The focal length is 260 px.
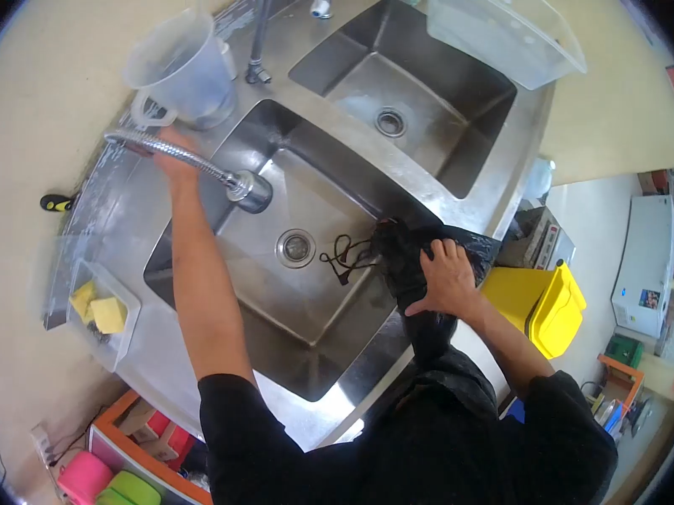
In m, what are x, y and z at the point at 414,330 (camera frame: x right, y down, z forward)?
(0.148, 0.148, 0.462)

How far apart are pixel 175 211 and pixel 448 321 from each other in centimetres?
49.2

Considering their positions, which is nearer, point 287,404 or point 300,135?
point 287,404

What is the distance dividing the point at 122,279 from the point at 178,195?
0.292 metres

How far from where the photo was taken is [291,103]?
0.449 meters

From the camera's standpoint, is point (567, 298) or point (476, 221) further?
point (567, 298)

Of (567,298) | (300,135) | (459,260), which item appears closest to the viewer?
(459,260)

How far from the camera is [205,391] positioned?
22.3 cm

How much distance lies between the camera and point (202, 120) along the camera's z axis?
383mm

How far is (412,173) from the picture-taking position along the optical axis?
470mm

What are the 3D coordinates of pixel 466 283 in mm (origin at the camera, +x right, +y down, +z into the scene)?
(201, 47, 366)

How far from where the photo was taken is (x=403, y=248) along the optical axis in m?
0.480

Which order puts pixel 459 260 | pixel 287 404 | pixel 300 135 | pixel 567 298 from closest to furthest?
pixel 459 260, pixel 287 404, pixel 300 135, pixel 567 298

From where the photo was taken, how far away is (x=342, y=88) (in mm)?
745

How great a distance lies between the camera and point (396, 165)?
0.467 meters

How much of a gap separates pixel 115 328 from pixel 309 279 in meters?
0.561

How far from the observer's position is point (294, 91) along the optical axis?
0.449 meters

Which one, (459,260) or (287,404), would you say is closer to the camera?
(459,260)

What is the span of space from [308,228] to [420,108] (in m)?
0.593

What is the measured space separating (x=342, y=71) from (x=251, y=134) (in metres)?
0.394

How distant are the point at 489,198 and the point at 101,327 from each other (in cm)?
90.5

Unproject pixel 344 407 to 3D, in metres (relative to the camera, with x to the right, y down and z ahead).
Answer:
(0.018, 0.330, 0.480)

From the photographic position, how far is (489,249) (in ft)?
1.542
